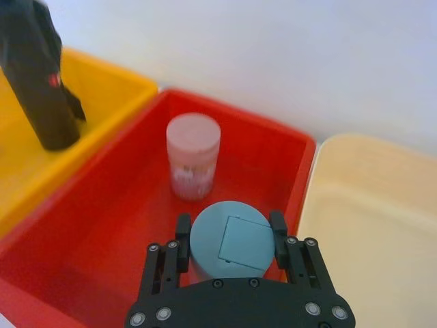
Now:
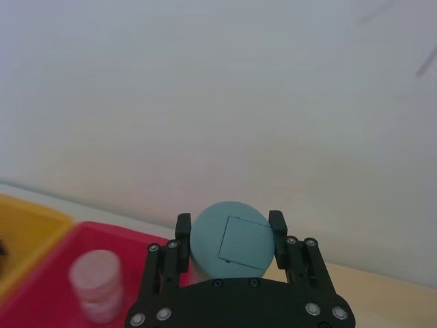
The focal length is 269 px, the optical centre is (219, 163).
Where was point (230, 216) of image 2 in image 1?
moved
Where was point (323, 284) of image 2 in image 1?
on the gripper
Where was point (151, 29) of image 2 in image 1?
out of view
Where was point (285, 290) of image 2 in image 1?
on the gripper
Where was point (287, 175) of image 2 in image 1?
out of view
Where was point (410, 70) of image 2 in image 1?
out of view
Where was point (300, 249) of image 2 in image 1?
on the gripper
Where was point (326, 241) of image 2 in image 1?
out of view
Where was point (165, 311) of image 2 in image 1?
on the gripper
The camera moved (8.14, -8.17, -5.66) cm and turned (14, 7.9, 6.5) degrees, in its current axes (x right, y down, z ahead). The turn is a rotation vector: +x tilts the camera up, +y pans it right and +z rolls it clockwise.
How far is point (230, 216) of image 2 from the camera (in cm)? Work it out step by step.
Match in image 1: it moved, so can't triangulate
Estimated depth ~ 15.5 cm
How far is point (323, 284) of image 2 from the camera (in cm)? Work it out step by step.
Match in image 1: it moves with the camera, so can't triangulate
Estimated depth ~ 12.1 cm
